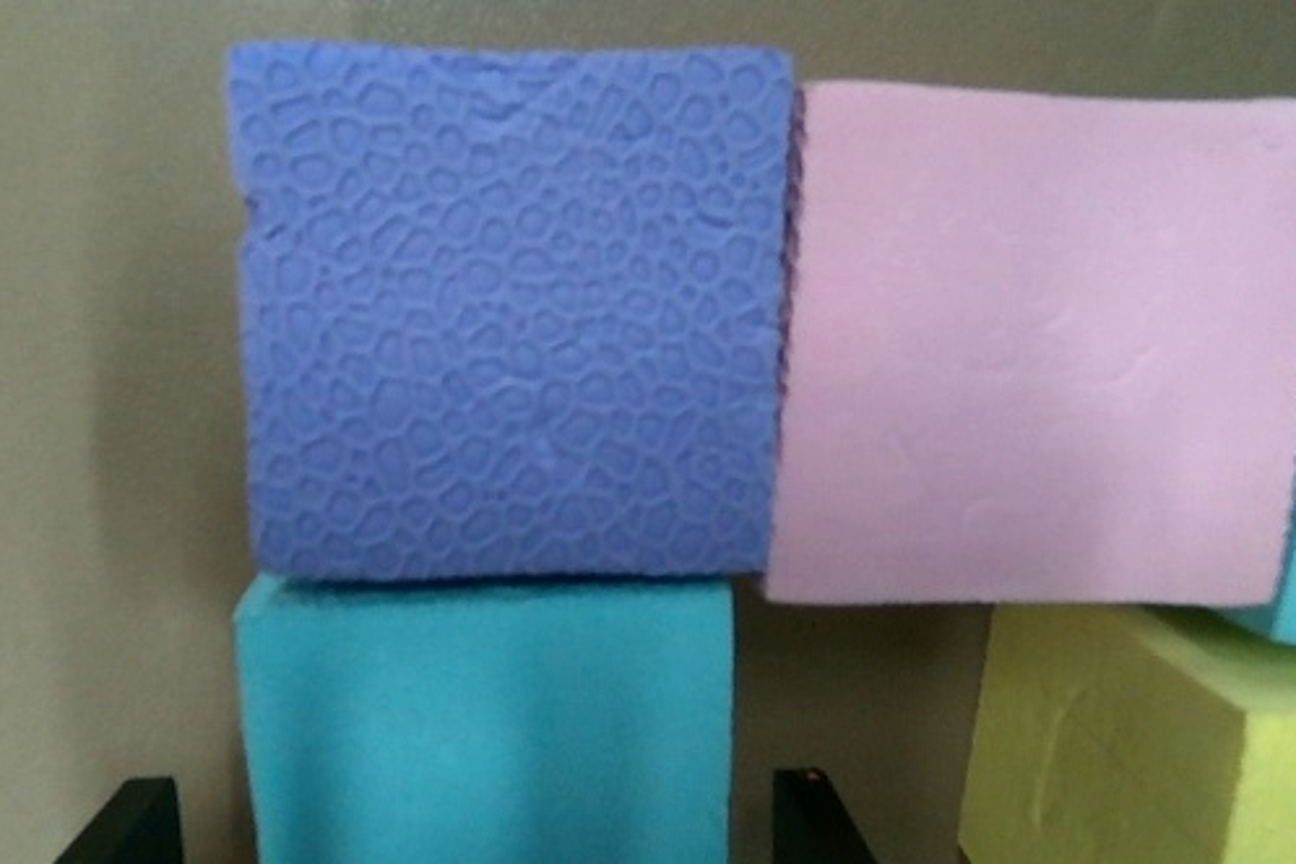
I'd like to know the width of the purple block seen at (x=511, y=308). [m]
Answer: My estimate is 0.059 meters.
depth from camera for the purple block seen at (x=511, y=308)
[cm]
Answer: Somewhere near 10.9 centimeters.
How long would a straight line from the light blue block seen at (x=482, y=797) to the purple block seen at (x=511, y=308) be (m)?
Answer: Straight line: 0.061 meters.
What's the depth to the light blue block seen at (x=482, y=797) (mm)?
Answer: Close to 124 millimeters.
